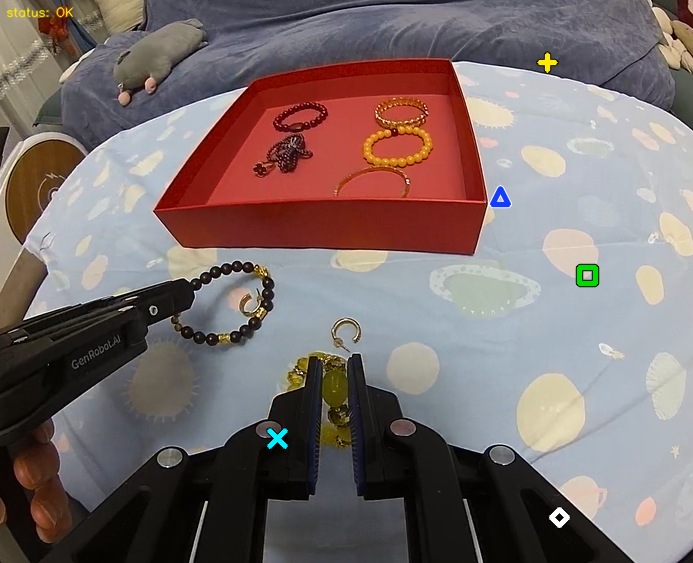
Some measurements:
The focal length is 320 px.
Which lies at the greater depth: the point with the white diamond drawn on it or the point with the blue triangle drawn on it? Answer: Of the point with the white diamond drawn on it and the point with the blue triangle drawn on it, the one with the larger depth is the point with the blue triangle drawn on it.
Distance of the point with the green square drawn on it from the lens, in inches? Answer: The point with the green square drawn on it lies at roughly 7.0 in from the camera.
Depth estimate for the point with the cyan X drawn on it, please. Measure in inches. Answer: Along the camera's viewing axis, the point with the cyan X drawn on it is 2.7 in out.
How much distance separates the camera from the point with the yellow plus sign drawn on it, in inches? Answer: The range from the camera to the point with the yellow plus sign drawn on it is 23.3 in.
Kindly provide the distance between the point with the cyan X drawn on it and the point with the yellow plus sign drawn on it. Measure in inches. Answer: The actual distance between the point with the cyan X drawn on it and the point with the yellow plus sign drawn on it is close to 39.6 in.
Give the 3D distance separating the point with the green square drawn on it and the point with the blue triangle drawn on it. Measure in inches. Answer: The direct distance between the point with the green square drawn on it and the point with the blue triangle drawn on it works out to 3.6 in.
